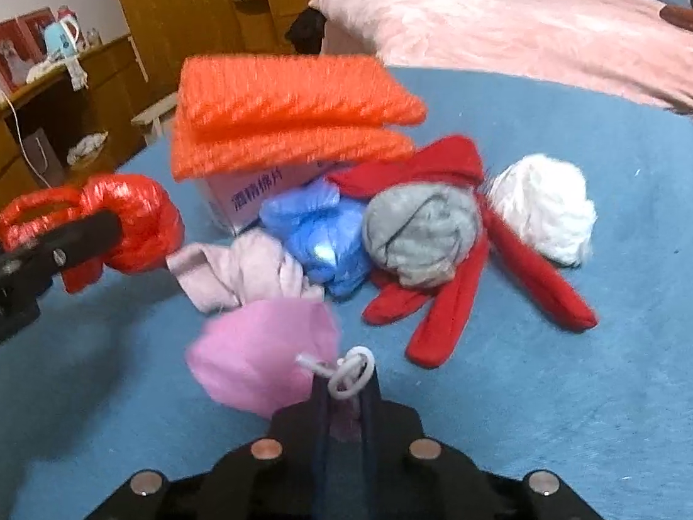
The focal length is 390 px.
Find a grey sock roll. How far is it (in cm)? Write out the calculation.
Position in the image: (424, 228)
Edges: (422, 182), (422, 288)
Size in pixels = 288 - 182 = 106 px
True size ~ 4.4 cm
Depth = focal length * true size / size in pixels = 390 * 4.4 / 106 = 16.2 cm
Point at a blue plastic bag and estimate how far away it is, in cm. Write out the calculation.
Position in the image: (317, 241)
Edges: (289, 190), (368, 275)
Size in pixels = sqrt((368 - 289)**2 + (275 - 190)**2) = 116 px
True size ~ 5.4 cm
Depth = focal length * true size / size in pixels = 390 * 5.4 / 116 = 18.2 cm
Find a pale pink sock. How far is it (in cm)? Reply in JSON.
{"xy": [235, 266], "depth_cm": 17.6}
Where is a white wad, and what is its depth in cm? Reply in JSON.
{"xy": [543, 209], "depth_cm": 16.8}
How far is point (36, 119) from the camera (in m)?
1.006
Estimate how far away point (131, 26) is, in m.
2.545
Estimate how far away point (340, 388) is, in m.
0.108
